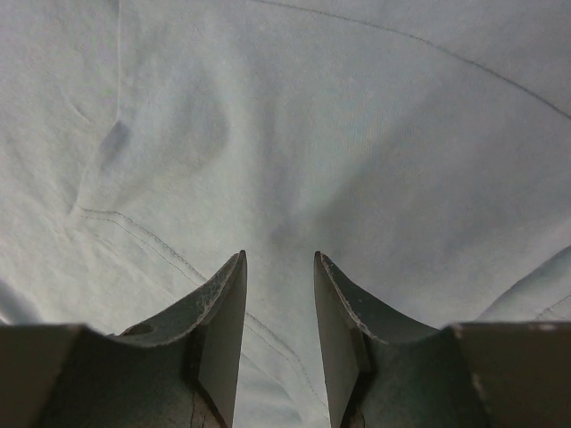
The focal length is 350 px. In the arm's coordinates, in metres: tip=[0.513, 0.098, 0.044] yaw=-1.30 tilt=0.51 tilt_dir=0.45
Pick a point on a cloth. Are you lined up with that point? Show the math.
Cloth: at (389, 135)
Going straight down, the gripper lands at: (285, 236)
Offset right in the image: about 0.045 m
Offset up in the image: about 0.051 m
Image right, in the arm's axes = (cos(yaw), sin(yaw)) = (cos(-1.30), sin(-1.30)) = (0.267, -0.964)
Image up, in the arm's axes = (-sin(yaw), cos(yaw)) = (0.964, 0.267)
Move = offset right * image right + offset up * image up = 0.045 * (0.267, -0.964) + 0.051 * (0.964, 0.267) = (0.061, -0.030) m
New position = tip + move = (0.513, 0.098) + (0.061, -0.030) = (0.574, 0.068) m
Length of the move = sqrt(0.061^2 + (-0.030)^2) = 0.068 m
Lined up (within 0.02 m)? 0.068 >= 0.02, so no
